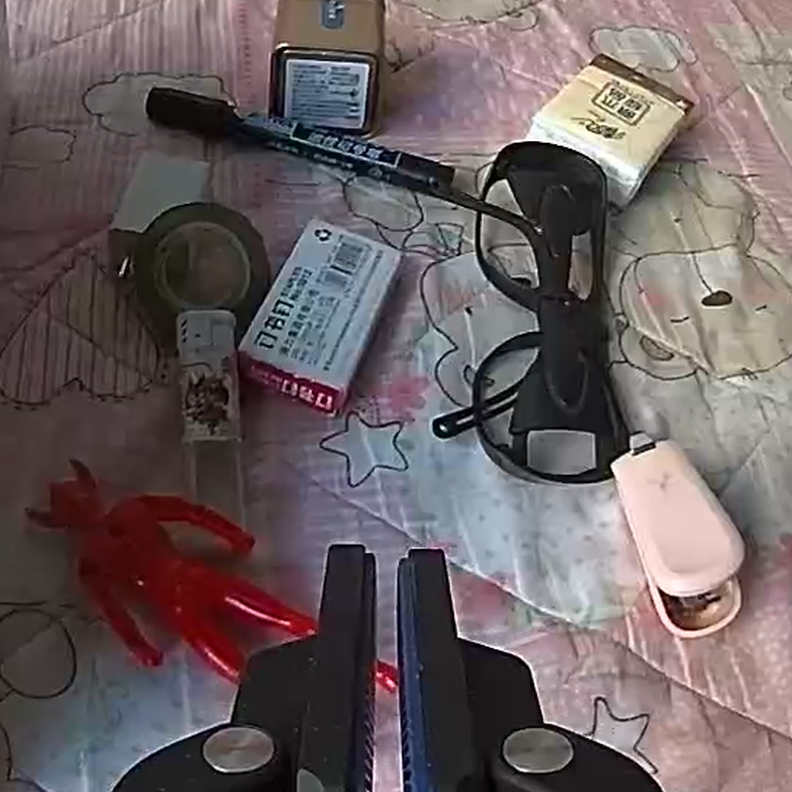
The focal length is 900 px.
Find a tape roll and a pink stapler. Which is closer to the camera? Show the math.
Tape roll: at (200, 256), depth ~ 30.8 cm
Pink stapler: at (684, 539), depth ~ 24.8 cm
Depths: 24.8 < 30.8
Closer to the camera: pink stapler
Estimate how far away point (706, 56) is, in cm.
47.8
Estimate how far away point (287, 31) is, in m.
0.351
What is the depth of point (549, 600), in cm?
26.4
